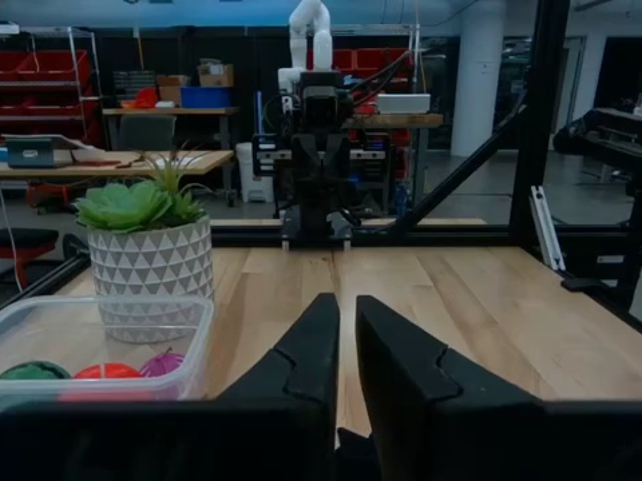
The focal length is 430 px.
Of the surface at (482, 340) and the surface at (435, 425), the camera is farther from the surface at (482, 340).
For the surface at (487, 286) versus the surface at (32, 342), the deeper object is the surface at (487, 286).
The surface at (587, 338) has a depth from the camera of four hundred ninety-two millimetres.
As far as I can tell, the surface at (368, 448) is two hundred ninety-five millimetres from the camera.
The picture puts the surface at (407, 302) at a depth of five hundred seventy-six millimetres.
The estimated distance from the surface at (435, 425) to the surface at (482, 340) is four hundred sixty-seven millimetres.
